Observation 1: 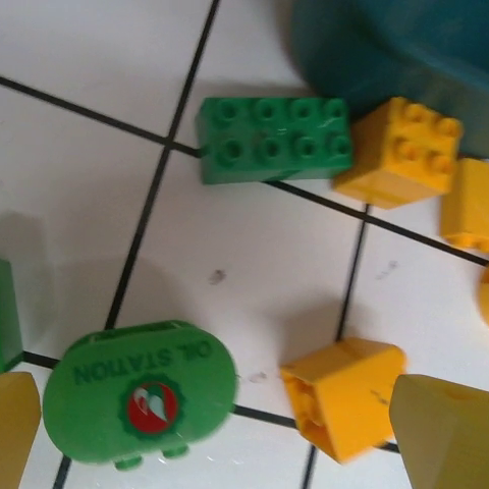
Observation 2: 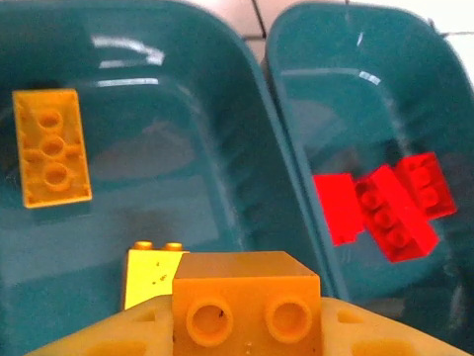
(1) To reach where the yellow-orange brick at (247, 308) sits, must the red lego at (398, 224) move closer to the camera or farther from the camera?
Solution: closer
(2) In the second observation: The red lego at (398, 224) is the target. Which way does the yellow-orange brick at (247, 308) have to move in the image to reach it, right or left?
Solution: right
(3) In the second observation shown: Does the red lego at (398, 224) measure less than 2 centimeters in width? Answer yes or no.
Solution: No.
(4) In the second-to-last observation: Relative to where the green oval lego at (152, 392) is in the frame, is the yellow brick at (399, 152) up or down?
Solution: up
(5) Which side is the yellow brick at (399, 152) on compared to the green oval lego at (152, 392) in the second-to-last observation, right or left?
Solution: right
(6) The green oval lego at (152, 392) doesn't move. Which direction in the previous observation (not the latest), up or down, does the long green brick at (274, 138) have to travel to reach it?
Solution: down
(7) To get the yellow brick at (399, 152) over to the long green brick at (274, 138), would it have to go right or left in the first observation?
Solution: left
